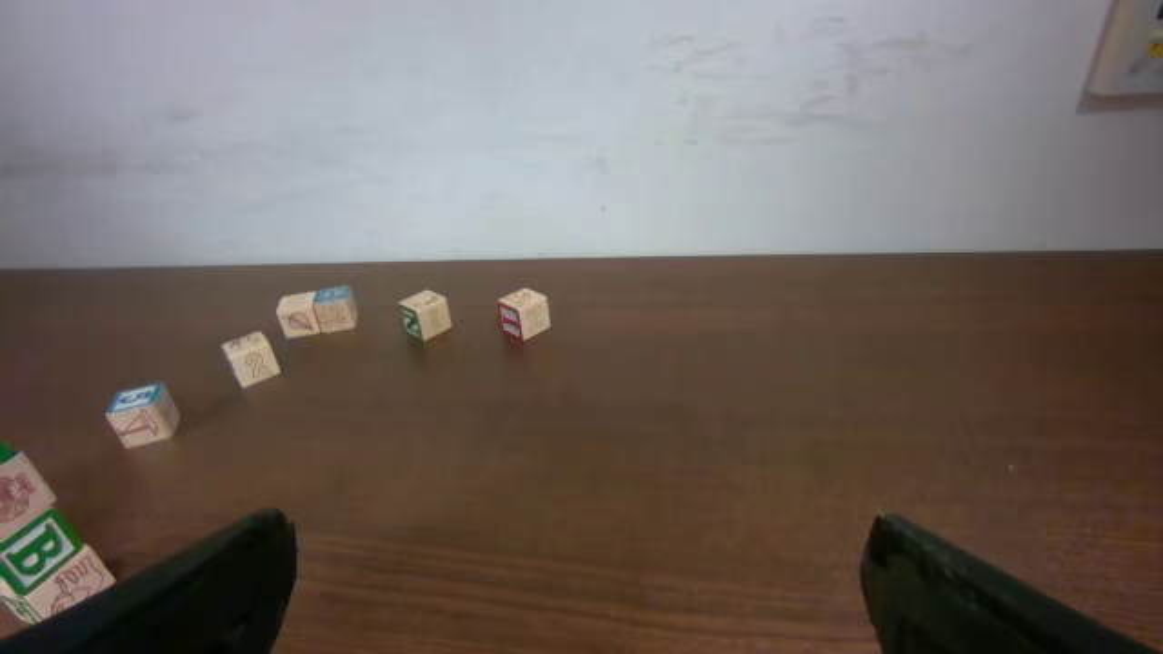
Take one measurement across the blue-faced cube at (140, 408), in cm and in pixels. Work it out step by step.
Real size ≈ 3.8 cm
Opposite edges: (136, 389), (149, 442)
Size in pixels = √((149 - 136)² + (442 - 389)²) = 55 px
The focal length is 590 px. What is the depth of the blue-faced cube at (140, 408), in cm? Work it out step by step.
Distance = focal length · real size / size in pixels = 590 · 3.8 / 55 = 40.8 cm
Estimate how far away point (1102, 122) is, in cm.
50.8
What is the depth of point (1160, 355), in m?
0.408
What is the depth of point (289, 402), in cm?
44.3
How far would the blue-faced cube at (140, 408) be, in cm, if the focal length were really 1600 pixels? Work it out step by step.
Distance = focal length · real size / size in pixels = 1600 · 3.8 / 55 = 110.5 cm
